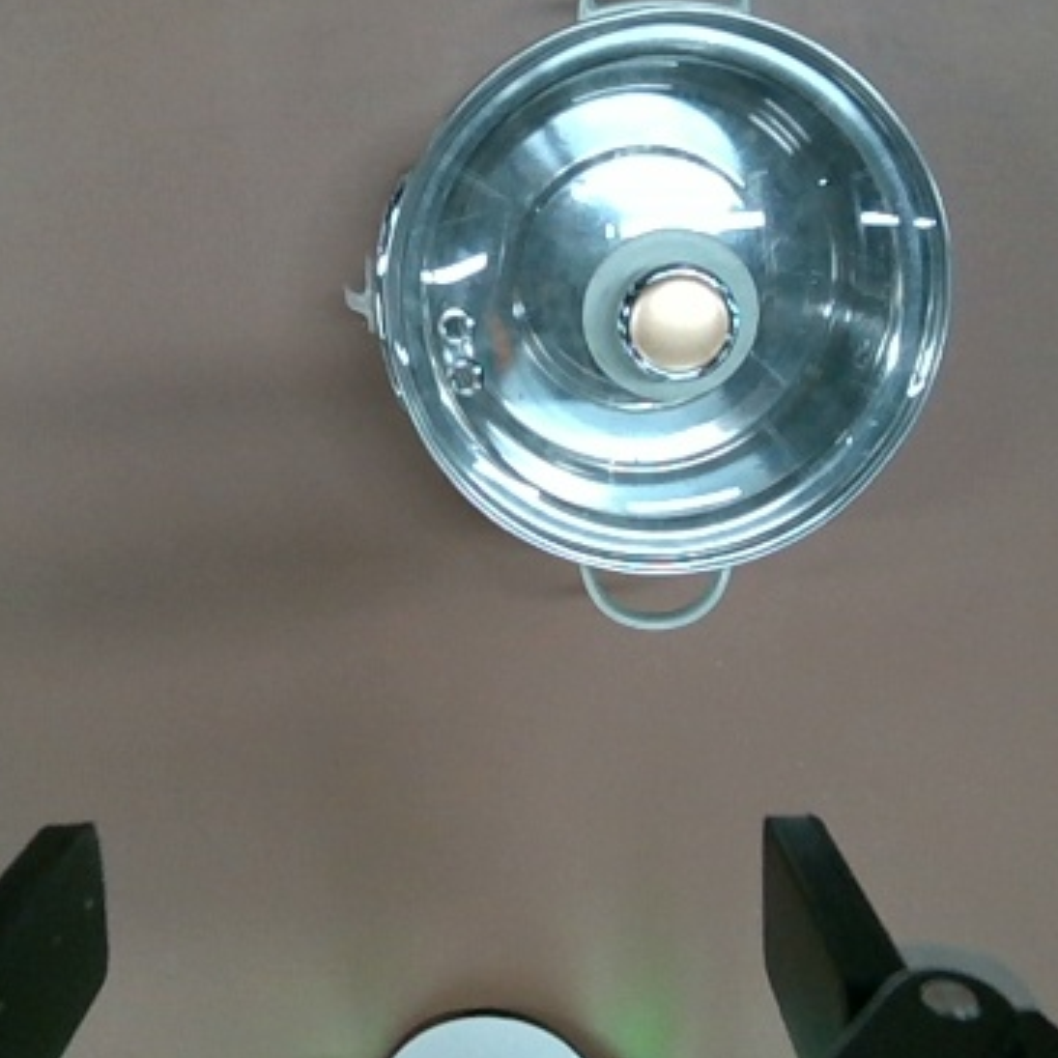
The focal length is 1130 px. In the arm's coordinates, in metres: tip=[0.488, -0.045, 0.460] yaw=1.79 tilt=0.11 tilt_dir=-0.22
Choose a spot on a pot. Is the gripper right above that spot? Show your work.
Pot: at (653, 302)
Going straight down, the gripper lands at: (514, 381)
Error right in the image ≈ 0.056 m
Error up in the image ≈ 0.049 m
Image right, in the arm's axes = (cos(yaw), sin(yaw)) = (cos(1.79), sin(1.79)) = (-0.217, 0.976)
Image up, in the arm's axes = (-sin(yaw), cos(yaw)) = (-0.976, -0.217)
Move = error right × image right + error up × image up = 0.056 × (-0.217, 0.976) + 0.049 × (-0.976, -0.217) = (-0.060, 0.044) m
New position = tip + move = (0.488, -0.045) + (-0.060, 0.044) = (0.428, -0.001) m
Distance to move = √((-0.060)² + 0.044²) = 0.074 m
Lined up (within 0.02 m)? 0.074 ≥ 0.02, so no
